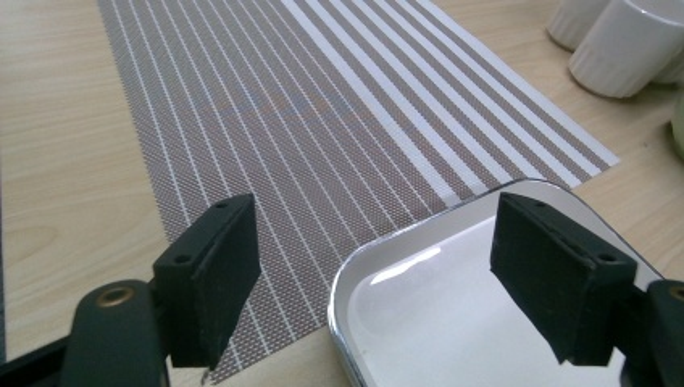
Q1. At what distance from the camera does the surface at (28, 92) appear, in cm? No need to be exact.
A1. 23 cm

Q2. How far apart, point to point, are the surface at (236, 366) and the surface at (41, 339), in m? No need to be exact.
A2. 0.08 m

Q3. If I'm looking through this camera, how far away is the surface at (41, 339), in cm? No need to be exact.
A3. 15 cm

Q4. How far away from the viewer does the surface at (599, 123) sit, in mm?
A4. 281 mm

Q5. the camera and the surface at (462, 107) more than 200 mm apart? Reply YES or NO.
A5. YES

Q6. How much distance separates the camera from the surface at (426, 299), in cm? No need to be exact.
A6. 17 cm

